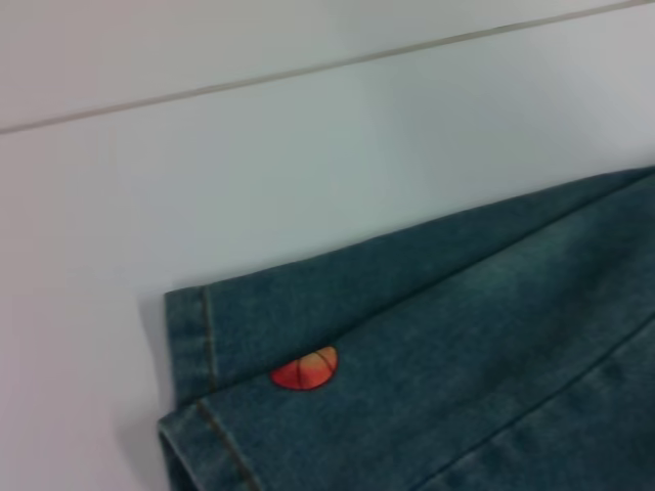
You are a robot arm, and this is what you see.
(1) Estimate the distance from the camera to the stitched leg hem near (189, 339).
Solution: 10.2 in
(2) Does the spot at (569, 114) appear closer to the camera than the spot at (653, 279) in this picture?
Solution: No
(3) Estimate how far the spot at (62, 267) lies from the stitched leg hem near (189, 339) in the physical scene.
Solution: 2.5 in
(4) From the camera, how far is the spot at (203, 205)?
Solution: 11.5 in
